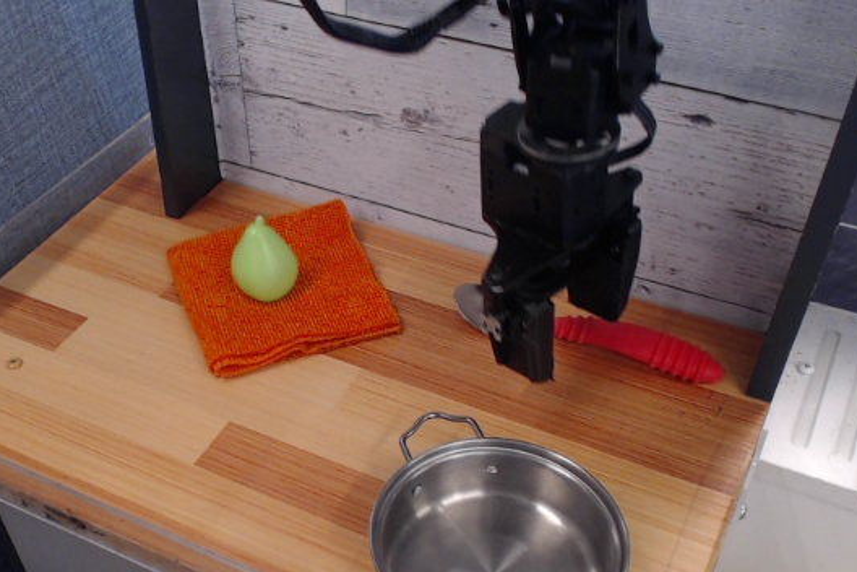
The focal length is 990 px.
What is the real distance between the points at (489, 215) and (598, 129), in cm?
6.9
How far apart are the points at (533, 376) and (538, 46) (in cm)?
14.0
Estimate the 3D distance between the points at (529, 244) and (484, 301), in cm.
3.1
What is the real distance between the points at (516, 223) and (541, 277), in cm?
2.5
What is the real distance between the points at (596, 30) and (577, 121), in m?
0.036
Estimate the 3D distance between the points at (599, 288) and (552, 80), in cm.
12.6
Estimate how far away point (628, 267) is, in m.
0.451
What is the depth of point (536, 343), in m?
0.419
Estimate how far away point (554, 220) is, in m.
0.406
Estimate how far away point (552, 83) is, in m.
0.370
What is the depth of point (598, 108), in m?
0.370
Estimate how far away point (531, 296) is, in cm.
41.2
